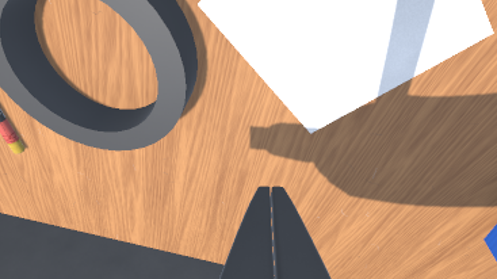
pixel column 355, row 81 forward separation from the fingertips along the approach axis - 4.4 cm
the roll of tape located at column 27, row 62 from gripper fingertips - 14.6 cm
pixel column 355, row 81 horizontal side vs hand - right
